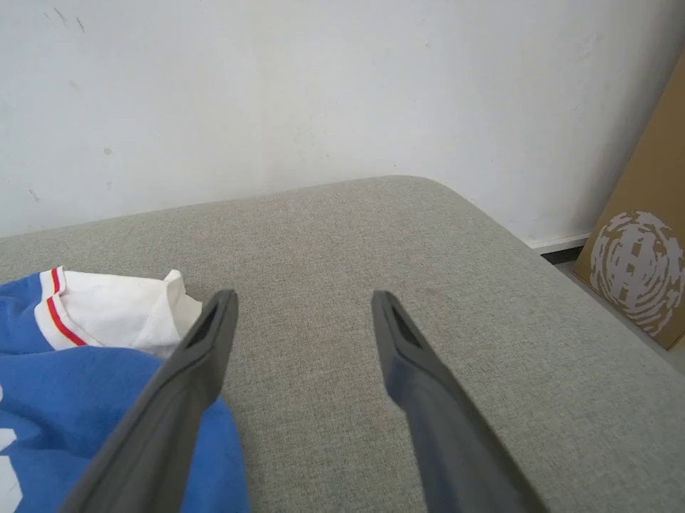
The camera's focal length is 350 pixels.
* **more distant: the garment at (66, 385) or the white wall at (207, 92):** The white wall
